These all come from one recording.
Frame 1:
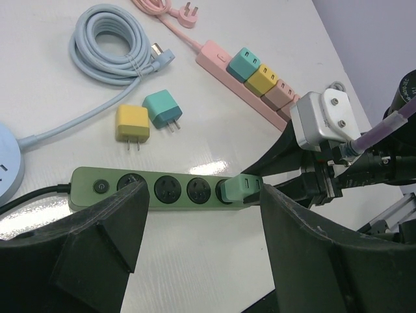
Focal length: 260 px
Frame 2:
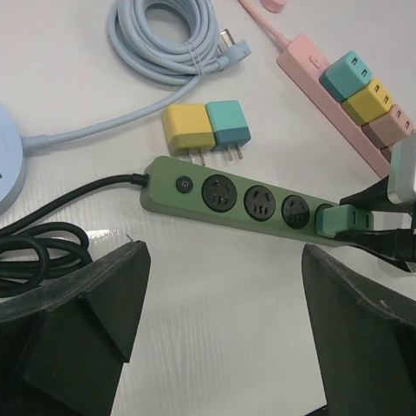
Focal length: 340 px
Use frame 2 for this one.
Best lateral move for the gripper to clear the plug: left.
